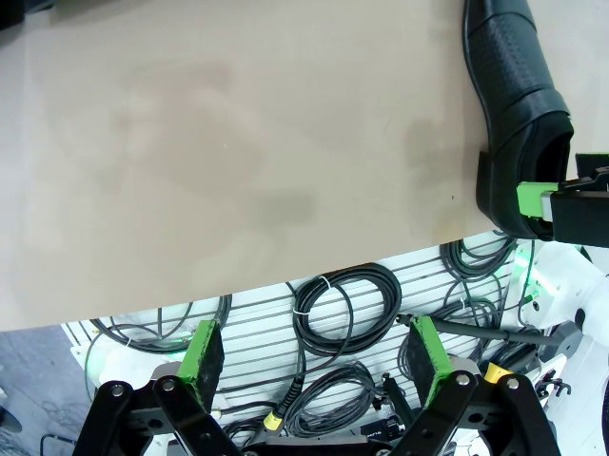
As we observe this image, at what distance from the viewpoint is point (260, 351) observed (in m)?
0.55

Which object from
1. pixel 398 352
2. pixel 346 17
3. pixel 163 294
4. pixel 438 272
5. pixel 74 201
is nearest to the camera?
pixel 346 17

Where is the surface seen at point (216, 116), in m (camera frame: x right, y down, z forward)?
(-0.069, -0.091, 0.256)

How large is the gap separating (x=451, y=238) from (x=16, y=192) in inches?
17.57

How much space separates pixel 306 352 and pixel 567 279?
501 millimetres

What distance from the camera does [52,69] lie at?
207mm

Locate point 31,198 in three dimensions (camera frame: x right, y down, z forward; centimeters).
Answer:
(-25.4, -3.1, 24.8)

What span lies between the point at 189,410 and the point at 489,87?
30.9 centimetres

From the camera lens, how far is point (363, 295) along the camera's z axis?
53.7cm

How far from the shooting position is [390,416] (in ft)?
2.22

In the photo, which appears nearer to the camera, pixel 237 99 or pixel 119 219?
pixel 237 99

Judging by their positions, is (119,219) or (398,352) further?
(398,352)

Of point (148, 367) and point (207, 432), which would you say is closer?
point (207, 432)

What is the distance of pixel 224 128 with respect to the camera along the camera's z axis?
0.856 feet

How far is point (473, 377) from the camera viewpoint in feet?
0.30

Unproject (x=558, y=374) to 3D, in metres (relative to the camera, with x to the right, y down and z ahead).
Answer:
(0.732, 0.414, 0.730)

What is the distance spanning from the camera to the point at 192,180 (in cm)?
27.4

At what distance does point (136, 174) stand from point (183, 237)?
0.231ft

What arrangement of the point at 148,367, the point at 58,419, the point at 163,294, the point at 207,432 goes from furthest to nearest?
the point at 58,419, the point at 148,367, the point at 163,294, the point at 207,432

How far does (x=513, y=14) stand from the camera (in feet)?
0.70

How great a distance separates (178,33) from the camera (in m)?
0.22

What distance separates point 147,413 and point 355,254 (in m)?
0.27

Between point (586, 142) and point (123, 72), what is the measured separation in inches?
20.68
